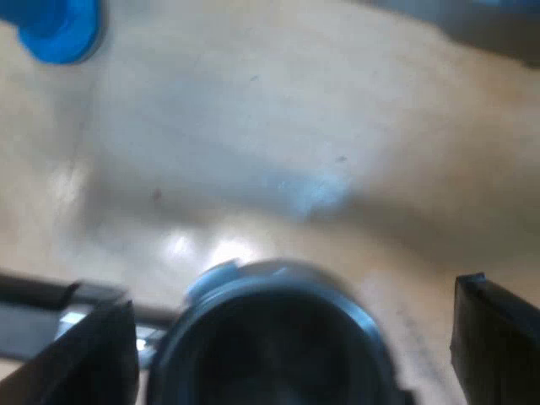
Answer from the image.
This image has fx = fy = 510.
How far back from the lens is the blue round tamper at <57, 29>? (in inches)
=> 10 in
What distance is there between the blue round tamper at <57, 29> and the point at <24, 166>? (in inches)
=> 3 in
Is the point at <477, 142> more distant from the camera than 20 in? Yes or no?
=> no
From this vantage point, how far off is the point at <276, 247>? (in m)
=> 0.27 m
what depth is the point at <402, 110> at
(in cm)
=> 25 cm
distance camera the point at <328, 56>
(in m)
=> 0.25 m
